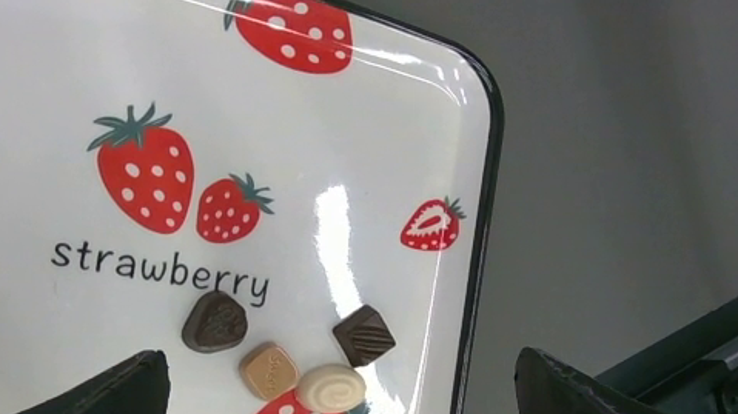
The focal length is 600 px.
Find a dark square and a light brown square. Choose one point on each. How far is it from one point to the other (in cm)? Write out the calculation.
Dark square: at (367, 334), depth ~ 33.6 cm
Light brown square: at (268, 370), depth ~ 31.6 cm
Gap across the image ~ 5.5 cm
Depth gap = 33.6 - 31.6 = 2.0 cm
Distance = sqrt(gap across the image**2 + depth gap**2) = sqrt(5.5**2 + 2.0**2) = 5.9 cm
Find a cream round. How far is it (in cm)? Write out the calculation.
Location: (328, 390)
Edges: (296, 388), (365, 388)
Apparent size = 365 - 296 = 69 px
True size ~ 3.8 cm
Distance from the camera = focal length * true size / apparent size = 600 * 3.8 / 69 = 33.0 cm
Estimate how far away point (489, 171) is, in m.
0.364
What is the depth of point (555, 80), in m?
0.396
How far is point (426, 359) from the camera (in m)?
0.355
